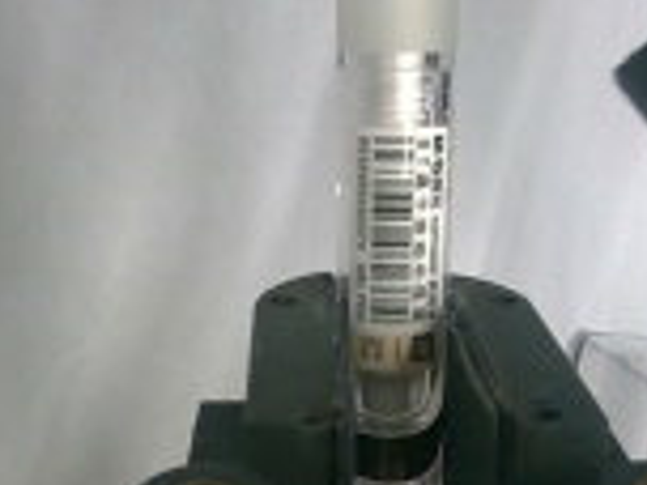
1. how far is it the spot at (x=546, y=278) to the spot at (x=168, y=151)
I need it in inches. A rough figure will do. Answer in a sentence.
The distance is about 5 inches.
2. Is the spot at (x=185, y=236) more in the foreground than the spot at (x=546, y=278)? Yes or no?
yes
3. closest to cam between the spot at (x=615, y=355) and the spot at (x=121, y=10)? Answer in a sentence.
The spot at (x=121, y=10) is in front.
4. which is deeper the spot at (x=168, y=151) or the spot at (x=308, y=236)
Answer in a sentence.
The spot at (x=308, y=236) is the more distant one.
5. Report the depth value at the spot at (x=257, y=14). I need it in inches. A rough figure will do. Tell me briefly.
6 inches or so.
